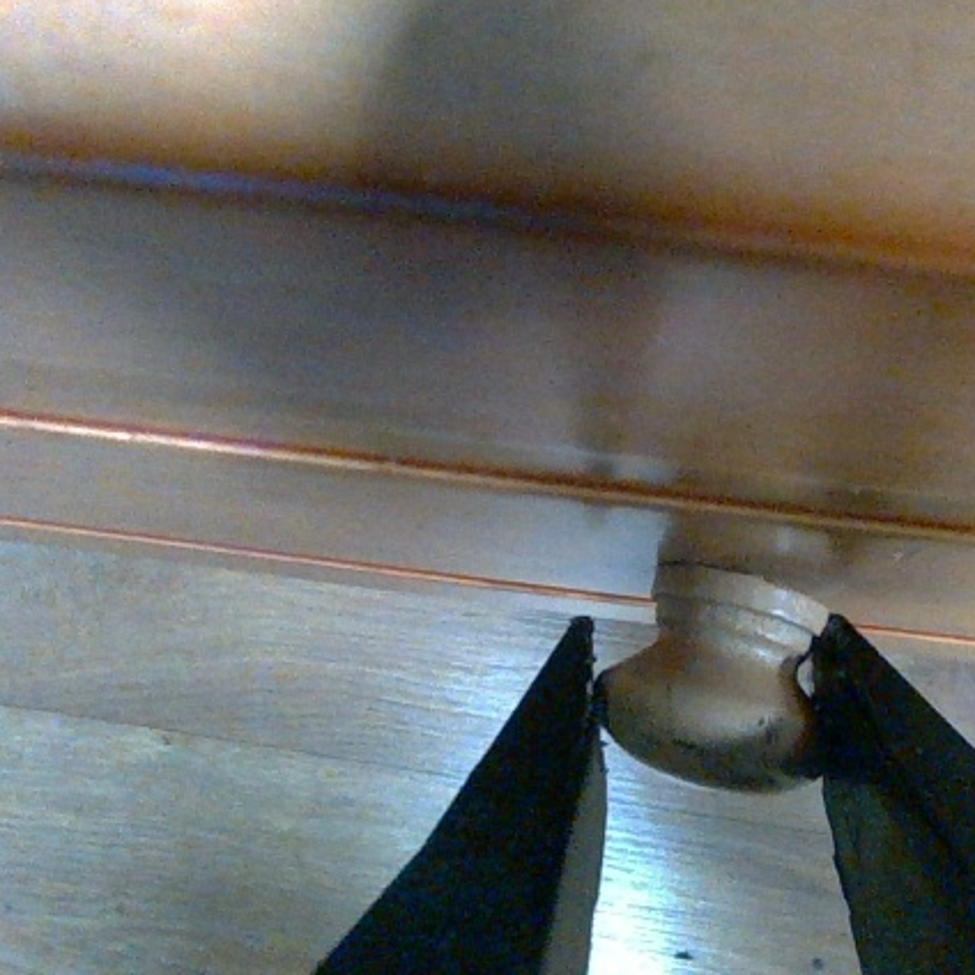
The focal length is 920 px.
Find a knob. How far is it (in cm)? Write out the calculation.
Location: (716, 684)
Opposite edges: (707, 788), (717, 570)
Size in pixels = √((717 − 707)² + (788 − 570)²) = 218 px
True size ≈ 2.1 cm
Distance = focal length × true size ÷ size in pixels = 920 × 2.1 ÷ 218 = 8.9 cm
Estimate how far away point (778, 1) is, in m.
0.036
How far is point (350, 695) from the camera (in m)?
0.421
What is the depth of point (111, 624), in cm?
43.2
